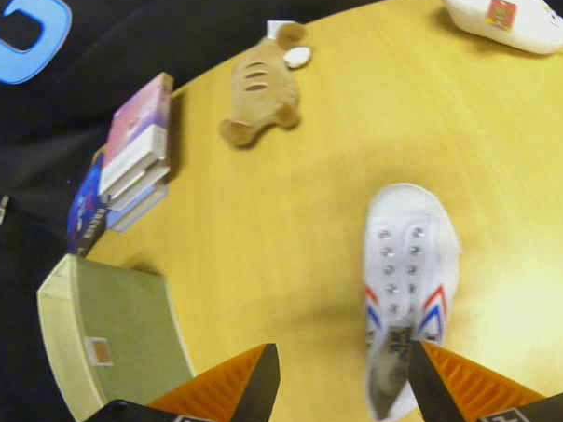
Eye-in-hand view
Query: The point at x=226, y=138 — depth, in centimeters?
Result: Around 43.2 cm
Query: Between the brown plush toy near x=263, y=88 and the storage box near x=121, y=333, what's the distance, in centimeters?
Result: Around 42.3 cm
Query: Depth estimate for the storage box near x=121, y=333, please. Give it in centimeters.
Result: Around 32.9 cm
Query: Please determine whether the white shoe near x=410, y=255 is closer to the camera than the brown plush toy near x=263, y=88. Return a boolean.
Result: True
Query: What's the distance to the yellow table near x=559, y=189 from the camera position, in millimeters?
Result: Around 208 mm
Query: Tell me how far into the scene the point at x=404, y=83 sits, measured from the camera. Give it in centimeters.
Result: Around 35.0 cm
